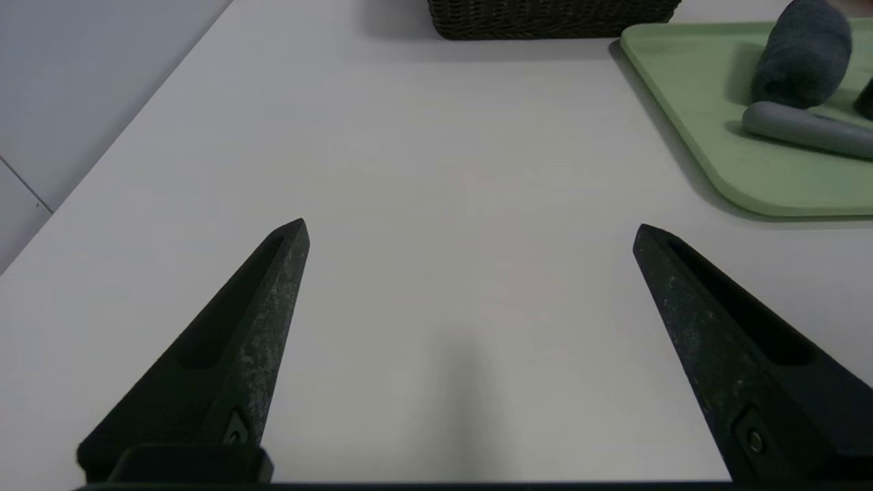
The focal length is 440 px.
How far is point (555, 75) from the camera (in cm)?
38.7
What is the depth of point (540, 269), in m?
0.240
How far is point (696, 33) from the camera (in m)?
0.428
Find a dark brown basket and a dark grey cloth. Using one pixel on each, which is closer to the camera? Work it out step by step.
Dark brown basket: pixel (468, 19), depth ≈ 41.6 cm
Dark grey cloth: pixel (807, 52), depth ≈ 31.7 cm
Compare the depths: 31.7 < 41.6
Closer: dark grey cloth
